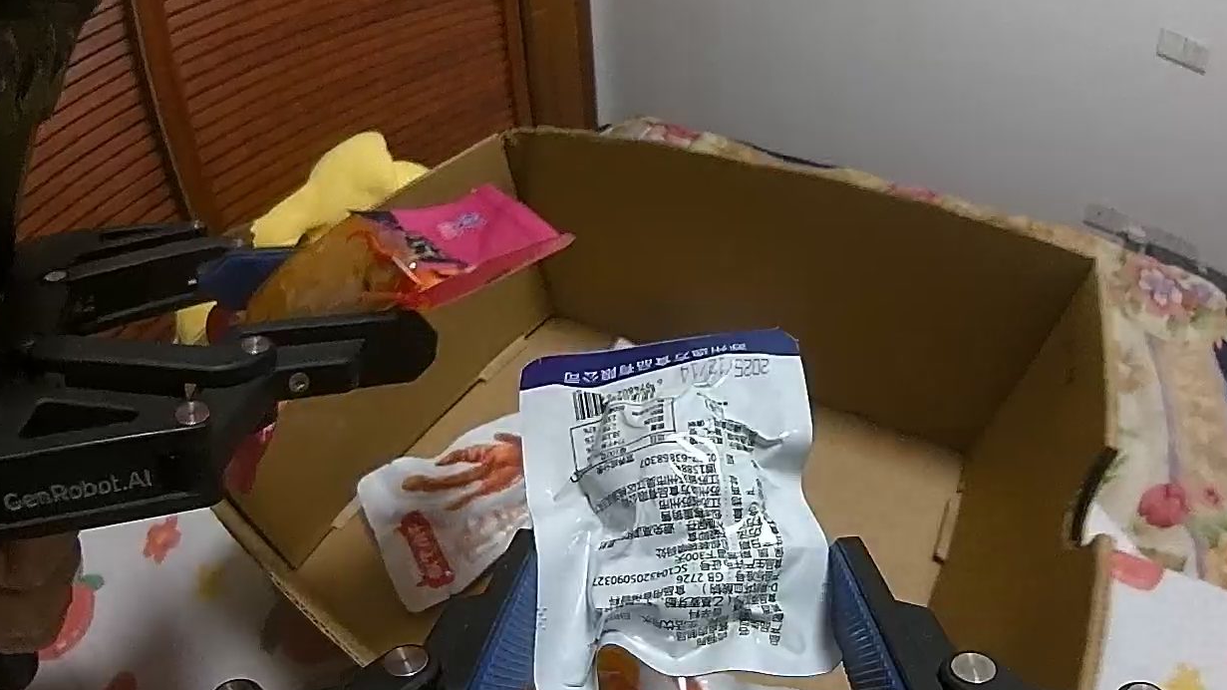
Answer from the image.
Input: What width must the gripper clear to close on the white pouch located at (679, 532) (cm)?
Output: 5 cm
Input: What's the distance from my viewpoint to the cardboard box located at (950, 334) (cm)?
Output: 26 cm
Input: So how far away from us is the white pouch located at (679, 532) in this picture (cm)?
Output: 11 cm
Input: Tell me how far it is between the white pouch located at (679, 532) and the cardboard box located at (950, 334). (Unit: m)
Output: 0.20 m
